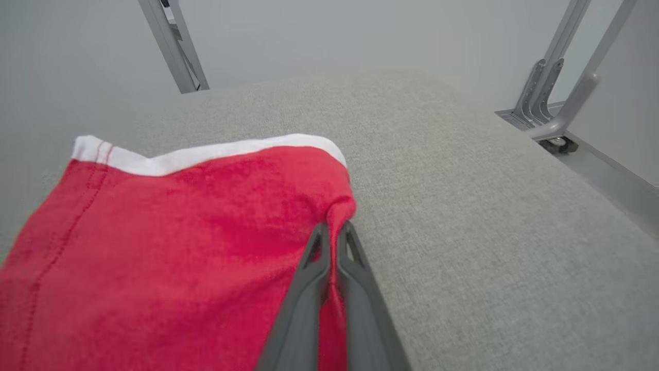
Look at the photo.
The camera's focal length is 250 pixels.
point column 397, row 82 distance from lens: 13.0 inches
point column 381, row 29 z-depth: 23.6 inches
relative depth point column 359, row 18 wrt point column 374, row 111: 11.8 inches
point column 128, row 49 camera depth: 20.0 inches
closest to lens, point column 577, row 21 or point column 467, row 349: point column 467, row 349
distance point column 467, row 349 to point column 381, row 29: 26.1 inches
